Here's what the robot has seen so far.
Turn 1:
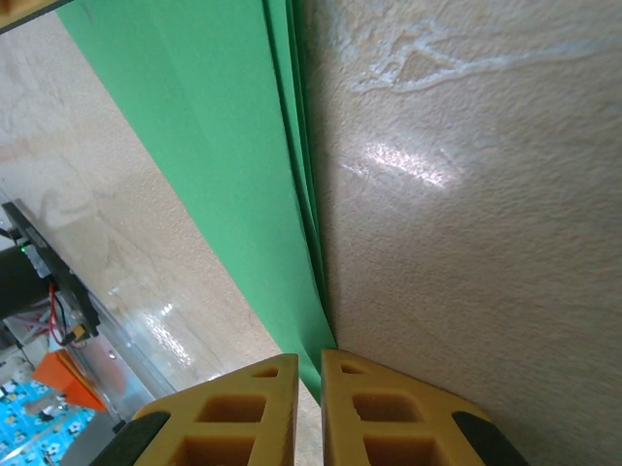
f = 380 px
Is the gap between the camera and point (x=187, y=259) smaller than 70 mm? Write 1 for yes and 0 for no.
0
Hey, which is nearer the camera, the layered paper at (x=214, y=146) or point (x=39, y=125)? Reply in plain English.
The layered paper at (x=214, y=146) is nearer the lens.
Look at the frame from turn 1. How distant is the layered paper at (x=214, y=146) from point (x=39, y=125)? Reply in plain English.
It comes to 160 mm.
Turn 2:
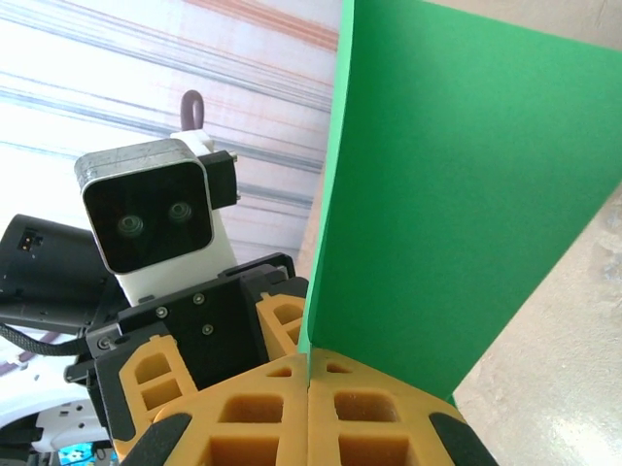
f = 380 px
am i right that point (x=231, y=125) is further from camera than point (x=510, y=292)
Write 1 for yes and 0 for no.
1
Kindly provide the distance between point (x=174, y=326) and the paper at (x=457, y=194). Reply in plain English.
125 mm or so.
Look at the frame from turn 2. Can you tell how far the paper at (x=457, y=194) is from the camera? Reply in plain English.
75 mm or so.
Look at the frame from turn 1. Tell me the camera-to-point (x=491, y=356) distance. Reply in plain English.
It's roughly 59 mm from the lens.
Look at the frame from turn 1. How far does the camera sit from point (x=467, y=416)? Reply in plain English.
About 63 mm from the camera.
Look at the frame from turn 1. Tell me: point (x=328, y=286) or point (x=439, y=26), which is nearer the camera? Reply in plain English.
The closer one is point (x=439, y=26).
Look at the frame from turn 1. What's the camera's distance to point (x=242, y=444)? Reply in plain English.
About 59 mm.
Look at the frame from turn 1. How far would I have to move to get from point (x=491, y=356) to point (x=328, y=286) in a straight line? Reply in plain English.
Roughly 33 mm.
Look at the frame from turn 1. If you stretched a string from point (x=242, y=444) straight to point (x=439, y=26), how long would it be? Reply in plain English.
That's roughly 63 mm.
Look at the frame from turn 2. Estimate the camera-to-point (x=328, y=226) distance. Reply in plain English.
It's 78 mm away.
